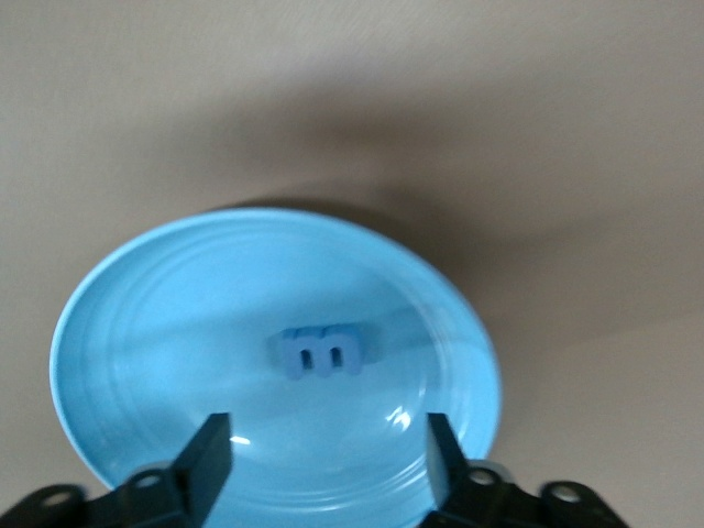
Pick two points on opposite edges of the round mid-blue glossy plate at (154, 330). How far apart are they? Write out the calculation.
Real size ≈ 18.7 cm
Edge pixels: (50, 368), (497, 368)
Size in pixels = 497 − 50 = 447 px
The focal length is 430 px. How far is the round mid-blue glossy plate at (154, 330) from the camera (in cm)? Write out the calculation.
Depth = focal length × real size / size in pixels = 430 × 18.7 / 447 = 18.0 cm
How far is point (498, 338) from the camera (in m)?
0.200
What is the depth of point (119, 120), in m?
0.159
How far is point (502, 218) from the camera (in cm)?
17.5
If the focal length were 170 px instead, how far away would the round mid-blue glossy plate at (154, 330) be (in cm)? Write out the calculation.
Depth = focal length × real size / size in pixels = 170 × 18.7 / 447 = 7.1 cm
